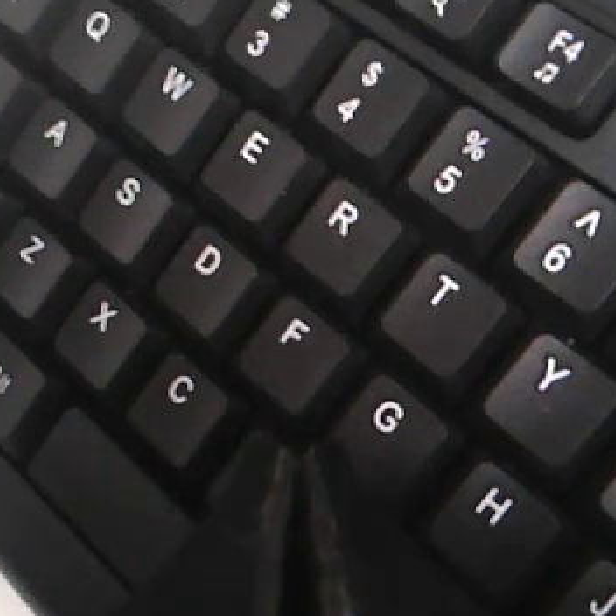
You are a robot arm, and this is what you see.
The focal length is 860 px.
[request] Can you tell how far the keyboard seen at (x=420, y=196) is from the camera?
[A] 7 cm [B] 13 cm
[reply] B
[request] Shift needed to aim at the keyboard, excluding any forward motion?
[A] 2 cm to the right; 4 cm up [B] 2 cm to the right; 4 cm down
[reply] A
